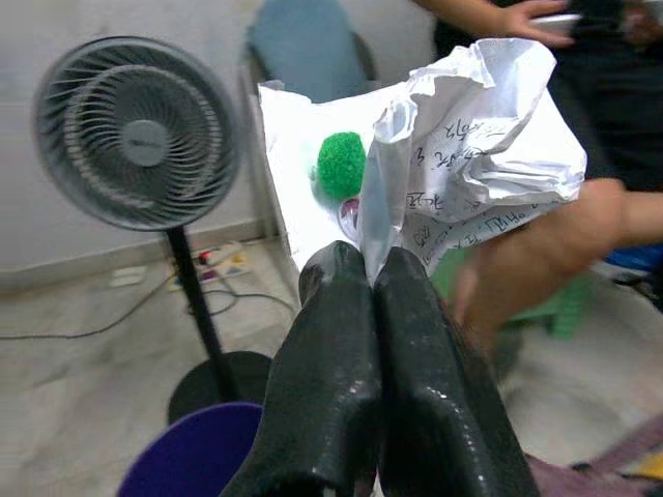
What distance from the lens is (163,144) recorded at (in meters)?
0.576

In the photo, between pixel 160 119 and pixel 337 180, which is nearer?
pixel 337 180

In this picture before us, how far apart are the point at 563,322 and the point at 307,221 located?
3.579 ft

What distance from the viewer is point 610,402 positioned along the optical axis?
0.907 meters

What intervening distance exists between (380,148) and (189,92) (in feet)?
1.843

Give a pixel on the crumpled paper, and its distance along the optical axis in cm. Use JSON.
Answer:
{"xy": [455, 136], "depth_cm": 10.4}

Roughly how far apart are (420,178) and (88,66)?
22.31 inches

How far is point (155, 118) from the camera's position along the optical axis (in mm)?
572

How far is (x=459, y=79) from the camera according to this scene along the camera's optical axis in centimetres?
9.8

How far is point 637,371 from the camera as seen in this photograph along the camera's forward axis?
3.176ft

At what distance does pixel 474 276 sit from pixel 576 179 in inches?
30.59

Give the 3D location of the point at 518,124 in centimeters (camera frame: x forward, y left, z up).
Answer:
(10.1, -4.5, 2.9)

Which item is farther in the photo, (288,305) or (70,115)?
(288,305)

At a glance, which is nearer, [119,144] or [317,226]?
[317,226]

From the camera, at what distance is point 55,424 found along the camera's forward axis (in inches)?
37.70

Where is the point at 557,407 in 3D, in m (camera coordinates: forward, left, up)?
(0.907, -0.492, -0.353)

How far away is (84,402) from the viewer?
3.280ft

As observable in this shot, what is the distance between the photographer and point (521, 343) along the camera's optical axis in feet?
3.465
